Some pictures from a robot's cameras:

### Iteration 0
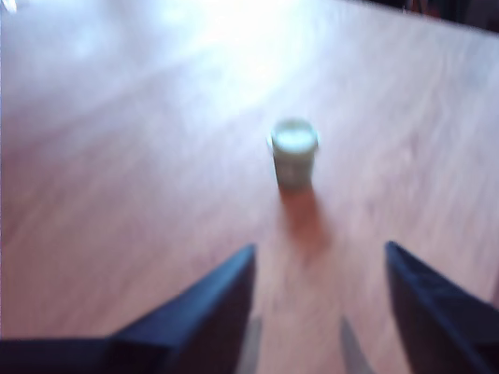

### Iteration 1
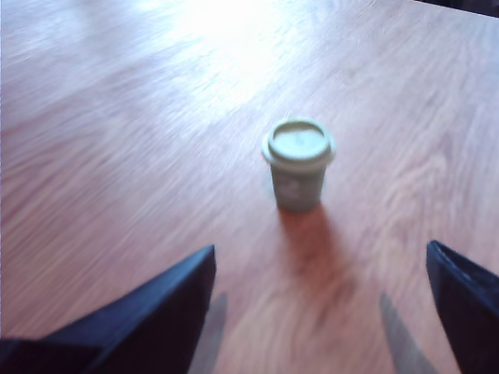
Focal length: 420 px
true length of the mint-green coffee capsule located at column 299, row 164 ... 49 mm.
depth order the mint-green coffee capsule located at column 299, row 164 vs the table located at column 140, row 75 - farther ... The table.
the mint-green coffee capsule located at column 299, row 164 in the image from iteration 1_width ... 28 mm.
